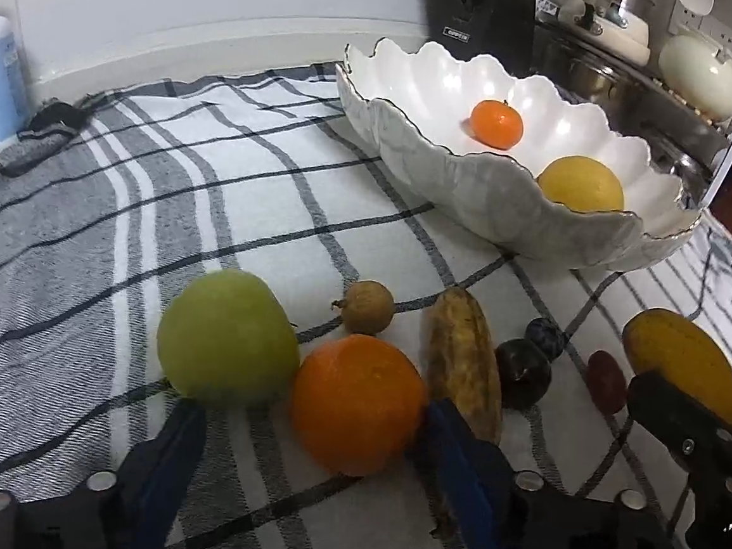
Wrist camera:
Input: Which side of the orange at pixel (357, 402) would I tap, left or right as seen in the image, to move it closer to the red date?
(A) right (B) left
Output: (B) left
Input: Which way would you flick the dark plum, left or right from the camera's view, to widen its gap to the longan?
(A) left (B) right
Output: (B) right
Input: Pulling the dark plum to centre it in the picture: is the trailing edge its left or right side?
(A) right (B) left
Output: (A) right
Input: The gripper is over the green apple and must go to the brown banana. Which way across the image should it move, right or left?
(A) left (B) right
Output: (B) right
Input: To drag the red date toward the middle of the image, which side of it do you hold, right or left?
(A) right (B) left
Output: (B) left
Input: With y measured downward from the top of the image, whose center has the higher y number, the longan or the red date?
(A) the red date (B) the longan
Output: (A) the red date
